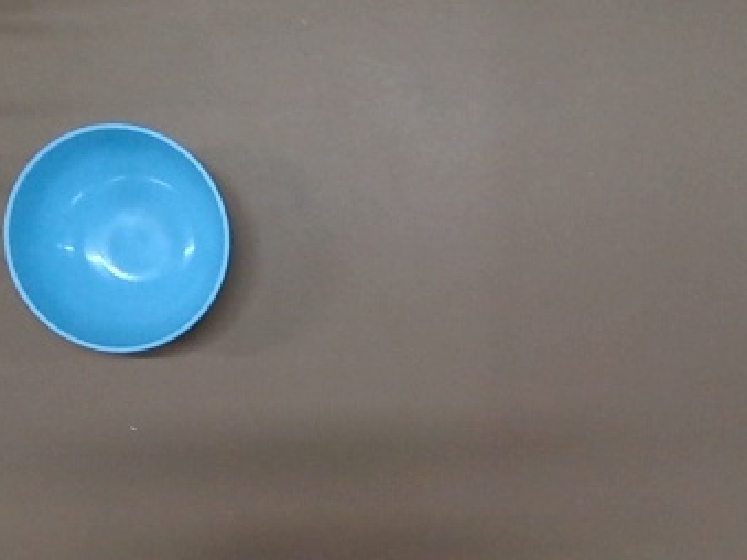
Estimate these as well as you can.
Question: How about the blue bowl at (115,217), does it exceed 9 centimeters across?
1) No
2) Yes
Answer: 2)

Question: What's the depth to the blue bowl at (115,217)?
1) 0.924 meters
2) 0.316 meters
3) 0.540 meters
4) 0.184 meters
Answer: 3)

